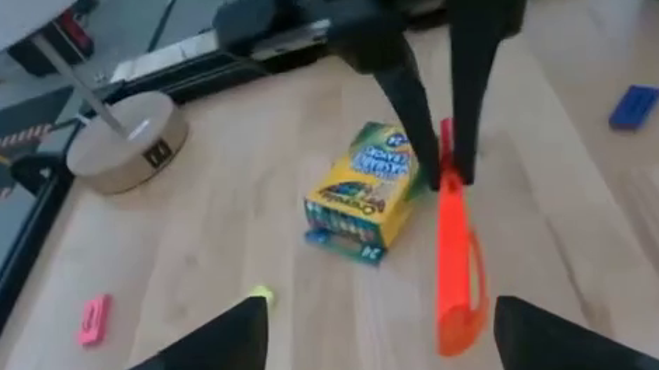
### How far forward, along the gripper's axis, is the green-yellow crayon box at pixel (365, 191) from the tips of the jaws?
242 millimeters

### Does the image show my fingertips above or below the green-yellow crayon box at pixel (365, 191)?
below

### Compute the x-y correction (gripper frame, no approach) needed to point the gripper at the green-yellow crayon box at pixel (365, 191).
6 millimeters right, then 28 millimeters down

